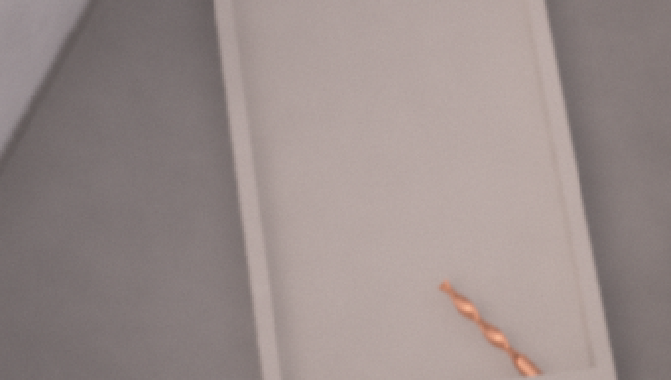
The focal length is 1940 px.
By my estimate, the tray at pixel x=400, y=152 is 820 mm from the camera.
Point x=231, y=44 lies at roughly 820 mm from the camera.
A string stretched from point x=235, y=272 to the tray at pixel x=400, y=152 would measure 87 mm.
The distance between the lens and point x=481, y=95 is 832 mm.
Measured from the camera, point x=585, y=266 is 797 mm away.
The camera is separated from point x=612, y=40 by 849 mm.
In camera coordinates, point x=609, y=142 has a depth of 832 mm.
Measured from the camera, point x=235, y=272 is 800 mm away.
